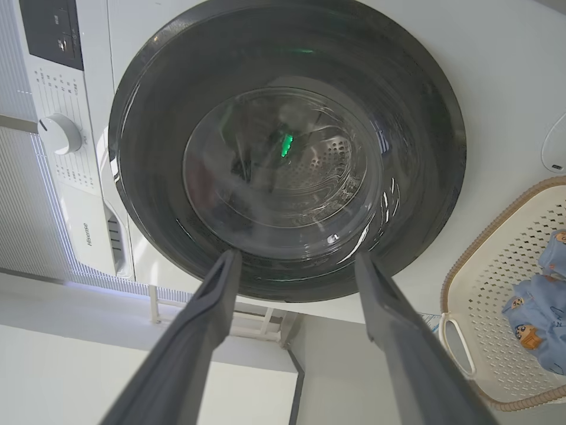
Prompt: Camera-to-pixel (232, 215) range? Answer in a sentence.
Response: Pixel (232, 215) has a depth from the camera of 46.8 centimeters.

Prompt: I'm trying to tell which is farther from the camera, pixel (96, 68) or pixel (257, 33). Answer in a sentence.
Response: Of pixel (96, 68) and pixel (257, 33), the one farther from the camera is pixel (96, 68).

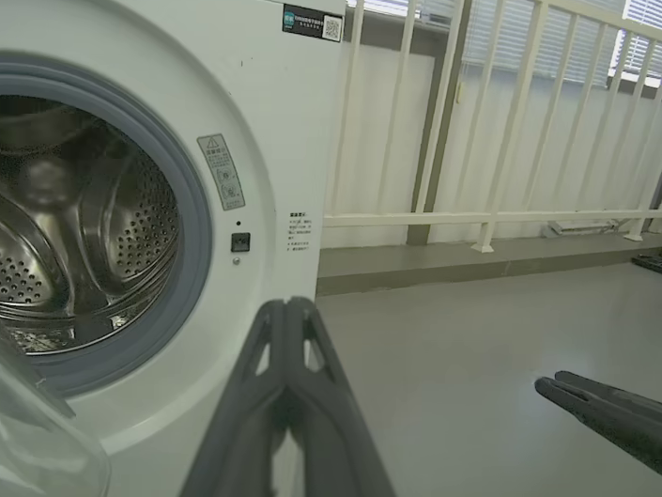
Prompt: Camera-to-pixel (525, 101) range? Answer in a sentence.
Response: Pixel (525, 101) has a depth from the camera of 139.4 centimeters.

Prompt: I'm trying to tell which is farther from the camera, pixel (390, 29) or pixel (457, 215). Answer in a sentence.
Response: Of pixel (390, 29) and pixel (457, 215), the one farther from the camera is pixel (457, 215).

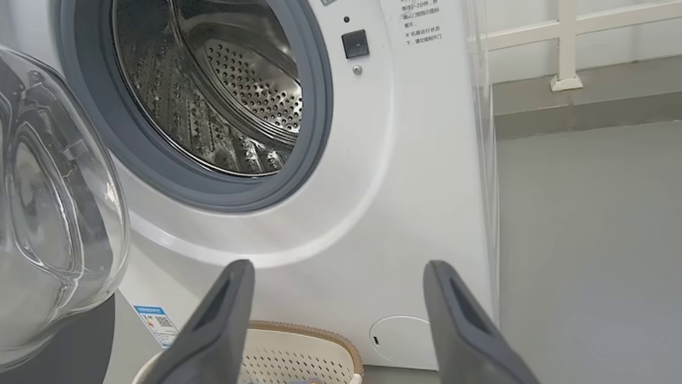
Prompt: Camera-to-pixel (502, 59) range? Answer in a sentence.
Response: Pixel (502, 59) has a depth from the camera of 106.4 centimeters.

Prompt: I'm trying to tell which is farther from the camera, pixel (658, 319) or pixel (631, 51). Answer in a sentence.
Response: Of pixel (658, 319) and pixel (631, 51), the one farther from the camera is pixel (631, 51).

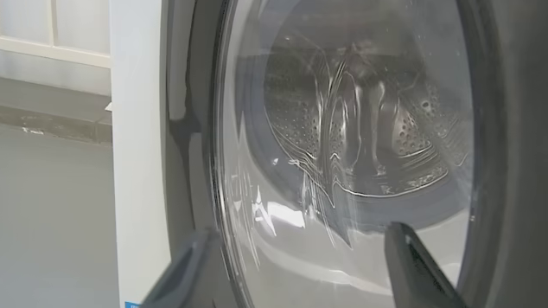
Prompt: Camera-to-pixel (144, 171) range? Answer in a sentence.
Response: Pixel (144, 171) has a depth from the camera of 46.4 centimeters.

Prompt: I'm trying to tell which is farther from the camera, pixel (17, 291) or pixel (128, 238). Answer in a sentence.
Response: Of pixel (17, 291) and pixel (128, 238), the one farther from the camera is pixel (17, 291).

